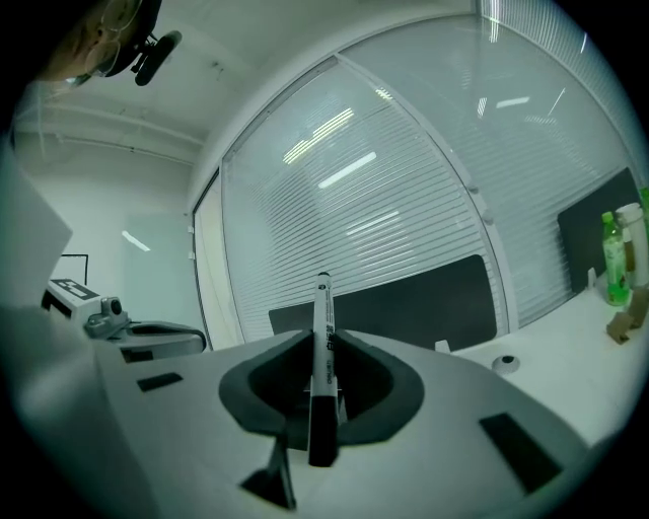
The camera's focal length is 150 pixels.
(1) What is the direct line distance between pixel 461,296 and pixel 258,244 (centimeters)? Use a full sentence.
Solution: A string stretched from pixel 461,296 to pixel 258,244 would measure 85.5 cm.
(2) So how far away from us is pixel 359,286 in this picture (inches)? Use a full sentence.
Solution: Pixel 359,286 sits 19.2 in from the camera.
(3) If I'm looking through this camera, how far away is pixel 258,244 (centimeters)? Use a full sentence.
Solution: The range from the camera to pixel 258,244 is 77.2 cm.
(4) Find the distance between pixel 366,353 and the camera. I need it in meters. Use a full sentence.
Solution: Relative to the camera, pixel 366,353 sits at a depth of 0.073 m.
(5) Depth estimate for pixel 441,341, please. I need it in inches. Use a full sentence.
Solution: The estimated depth of pixel 441,341 from the camera is 12.5 in.
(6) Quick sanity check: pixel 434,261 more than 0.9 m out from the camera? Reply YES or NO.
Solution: NO.
